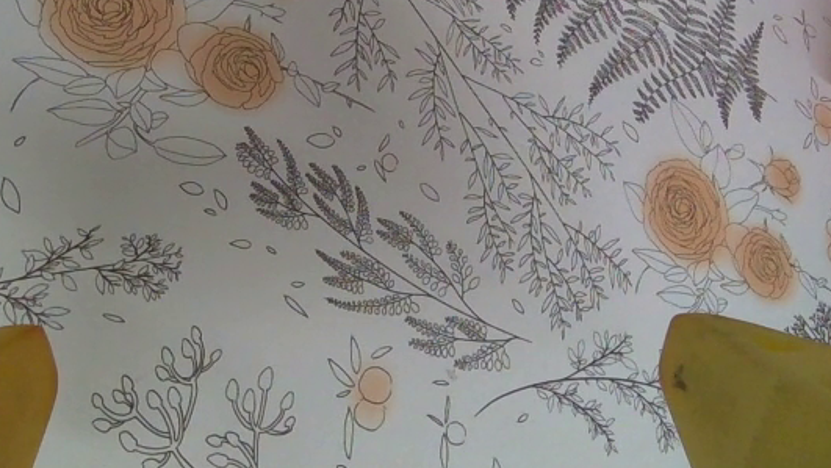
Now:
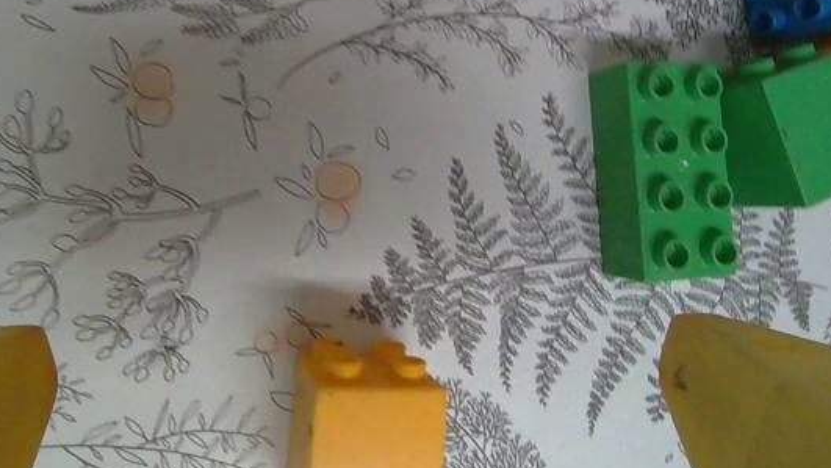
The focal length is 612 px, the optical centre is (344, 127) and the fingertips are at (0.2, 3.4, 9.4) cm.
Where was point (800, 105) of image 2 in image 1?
out of view
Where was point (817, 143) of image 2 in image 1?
out of view
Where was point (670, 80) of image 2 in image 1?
out of view
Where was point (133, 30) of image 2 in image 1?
[371, 332]
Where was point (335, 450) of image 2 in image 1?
out of view
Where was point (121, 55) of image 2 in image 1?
[355, 354]
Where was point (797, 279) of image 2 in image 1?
out of view
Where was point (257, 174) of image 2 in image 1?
out of view
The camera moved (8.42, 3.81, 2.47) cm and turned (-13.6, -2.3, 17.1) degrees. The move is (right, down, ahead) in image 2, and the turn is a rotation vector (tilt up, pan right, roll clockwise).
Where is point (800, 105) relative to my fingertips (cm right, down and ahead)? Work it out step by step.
Same point in image 1: out of view, so can't triangulate
Depth ≈ 17.3 cm
Right of the camera ≈ 13.1 cm
Down from the camera ≈ -0.6 cm
Offset = (right, down, depth) - fingertips = (13.1, -0.6, 17.3) - (0.2, 3.4, 9.4) = (12.9, -4.0, 7.9) cm
Is that point where the fingertips would close? no
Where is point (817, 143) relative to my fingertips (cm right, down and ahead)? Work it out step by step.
Same point in image 1: out of view, so can't triangulate
Depth ≈ 17.3 cm
Right of the camera ≈ 13.6 cm
Down from the camera ≈ 0.4 cm
Offset = (right, down, depth) - fingertips = (13.6, 0.4, 17.3) - (0.2, 3.4, 9.4) = (13.4, -3.0, 7.9) cm
Is that point where the fingertips would close? no
